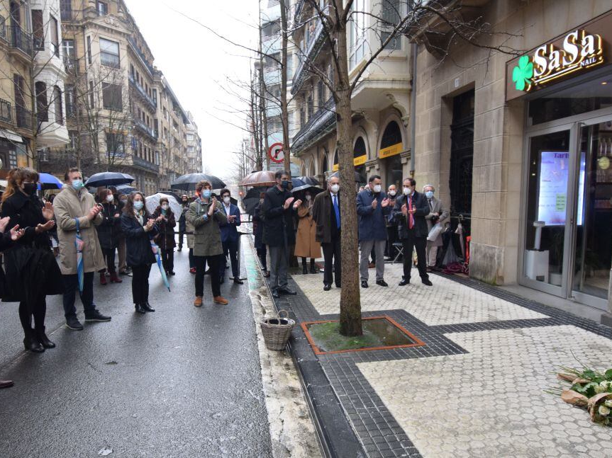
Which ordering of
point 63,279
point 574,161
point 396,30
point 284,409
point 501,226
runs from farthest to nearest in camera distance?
point 501,226
point 574,161
point 63,279
point 396,30
point 284,409

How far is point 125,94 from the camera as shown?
34.5 metres

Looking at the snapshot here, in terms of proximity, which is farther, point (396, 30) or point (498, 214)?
point (498, 214)

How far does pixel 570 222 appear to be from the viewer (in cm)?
667

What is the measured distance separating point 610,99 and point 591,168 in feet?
3.27

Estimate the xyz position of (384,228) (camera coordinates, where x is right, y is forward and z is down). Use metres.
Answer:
(1.44, 8.18, -0.01)

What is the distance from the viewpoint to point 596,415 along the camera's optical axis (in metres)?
3.12

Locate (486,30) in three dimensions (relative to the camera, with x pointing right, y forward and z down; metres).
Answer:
(3.44, 8.38, -3.80)

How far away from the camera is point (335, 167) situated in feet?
71.8

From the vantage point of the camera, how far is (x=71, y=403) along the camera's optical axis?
3.78m

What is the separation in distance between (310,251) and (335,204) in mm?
1484

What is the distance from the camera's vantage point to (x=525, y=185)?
311 inches

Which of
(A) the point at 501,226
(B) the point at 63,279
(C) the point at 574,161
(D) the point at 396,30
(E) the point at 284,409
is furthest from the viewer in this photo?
(A) the point at 501,226

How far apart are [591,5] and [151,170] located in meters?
52.9

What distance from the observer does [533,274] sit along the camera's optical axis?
7691mm

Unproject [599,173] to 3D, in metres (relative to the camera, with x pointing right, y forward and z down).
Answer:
(4.24, 6.27, -0.80)

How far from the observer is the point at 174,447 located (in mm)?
3099

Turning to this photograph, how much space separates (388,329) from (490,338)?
1169 mm

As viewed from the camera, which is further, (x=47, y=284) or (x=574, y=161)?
(x=574, y=161)

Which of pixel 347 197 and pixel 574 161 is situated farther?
pixel 574 161

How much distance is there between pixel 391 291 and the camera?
25.0 feet

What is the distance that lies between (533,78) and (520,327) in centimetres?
398

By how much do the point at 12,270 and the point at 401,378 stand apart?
4139 mm
